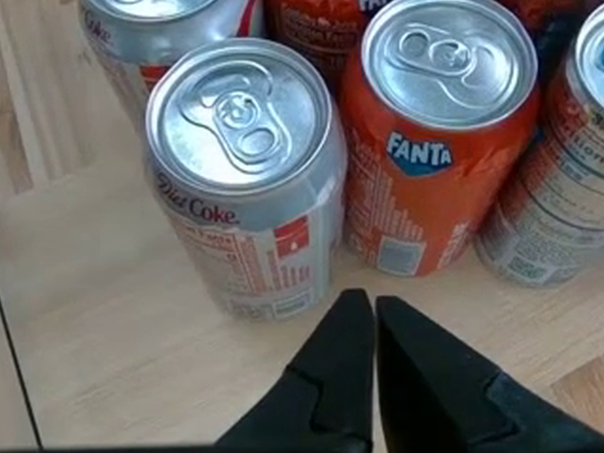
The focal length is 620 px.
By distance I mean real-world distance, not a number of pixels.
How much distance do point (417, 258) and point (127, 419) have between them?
141 millimetres

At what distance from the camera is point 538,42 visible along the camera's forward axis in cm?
20.1

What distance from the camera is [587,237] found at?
0.222 m

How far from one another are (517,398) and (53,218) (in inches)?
11.04

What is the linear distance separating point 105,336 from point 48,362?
26 millimetres

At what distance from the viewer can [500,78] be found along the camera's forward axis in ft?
0.598

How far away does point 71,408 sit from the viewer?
0.270 meters

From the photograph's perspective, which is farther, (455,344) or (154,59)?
(154,59)

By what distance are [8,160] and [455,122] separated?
0.294 metres

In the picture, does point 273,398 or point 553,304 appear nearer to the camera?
point 273,398

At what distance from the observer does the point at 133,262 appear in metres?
0.295

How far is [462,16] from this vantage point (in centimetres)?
19.2

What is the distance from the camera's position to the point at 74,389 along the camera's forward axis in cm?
27.3

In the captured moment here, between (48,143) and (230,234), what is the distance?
0.241 m

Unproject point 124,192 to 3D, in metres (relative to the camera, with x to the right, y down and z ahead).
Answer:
(-0.088, -0.017, 0.310)

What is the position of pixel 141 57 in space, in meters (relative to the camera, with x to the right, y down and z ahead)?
(-0.052, -0.055, 0.200)

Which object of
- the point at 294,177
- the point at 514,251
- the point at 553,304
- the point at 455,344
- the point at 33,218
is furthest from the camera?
the point at 33,218

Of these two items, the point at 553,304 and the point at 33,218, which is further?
the point at 33,218

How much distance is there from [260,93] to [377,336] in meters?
0.111

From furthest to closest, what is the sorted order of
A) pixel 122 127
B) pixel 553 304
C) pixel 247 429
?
pixel 122 127
pixel 553 304
pixel 247 429

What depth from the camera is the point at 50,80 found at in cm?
39.5

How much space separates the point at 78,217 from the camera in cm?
30.6

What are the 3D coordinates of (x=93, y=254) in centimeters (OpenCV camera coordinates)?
(-9.9, 1.3, 29.8)
